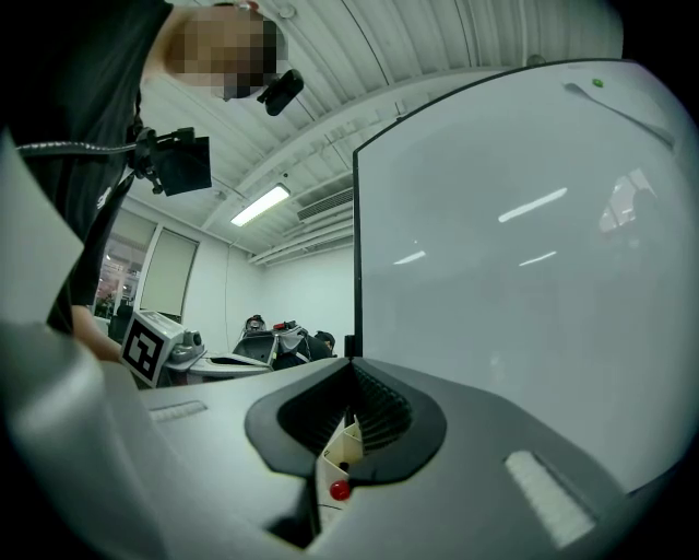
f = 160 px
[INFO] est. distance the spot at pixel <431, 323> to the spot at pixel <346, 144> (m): 1.68
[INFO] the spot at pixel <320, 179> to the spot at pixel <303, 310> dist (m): 2.04
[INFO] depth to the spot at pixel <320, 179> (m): 1.70
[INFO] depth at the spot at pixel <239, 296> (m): 3.00
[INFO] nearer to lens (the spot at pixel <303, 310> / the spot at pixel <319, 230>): spot at pixel <319, 230>
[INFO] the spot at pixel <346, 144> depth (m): 1.28
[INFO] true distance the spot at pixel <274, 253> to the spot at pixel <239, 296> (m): 1.23
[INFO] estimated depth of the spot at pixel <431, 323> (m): 0.22
